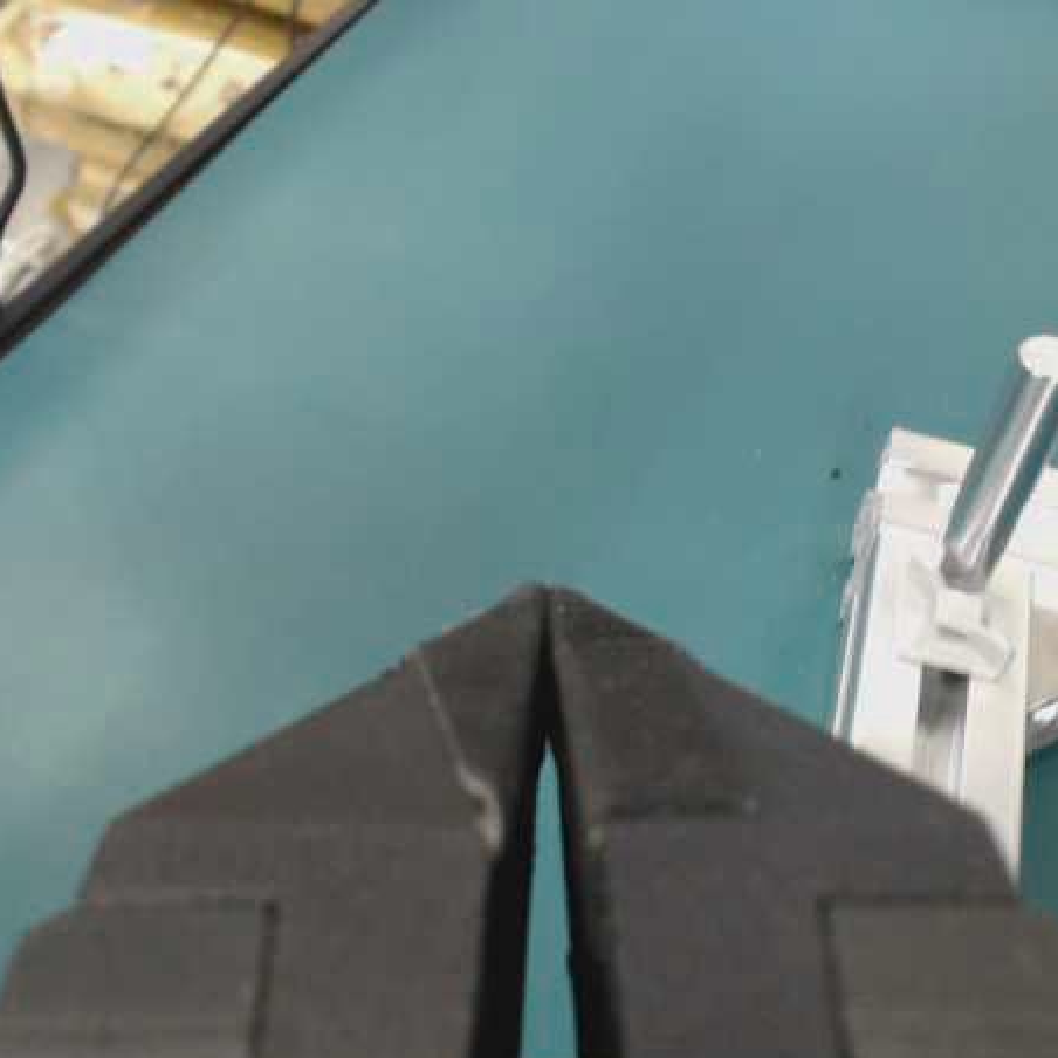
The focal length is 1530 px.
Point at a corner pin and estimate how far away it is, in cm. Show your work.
Position in the image: (1012, 469)
Opposite edges: (978, 447), (1040, 477)
Size in pixels = √((1040 − 978)² + (477 − 447)²) = 69 px
True size ≈ 1.1 cm
Distance from the camera = focal length × true size / size in pixels = 1530 × 1.1 / 69 = 24.4 cm
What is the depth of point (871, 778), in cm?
9.3
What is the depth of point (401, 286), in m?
0.369
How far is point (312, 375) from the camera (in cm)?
34.4
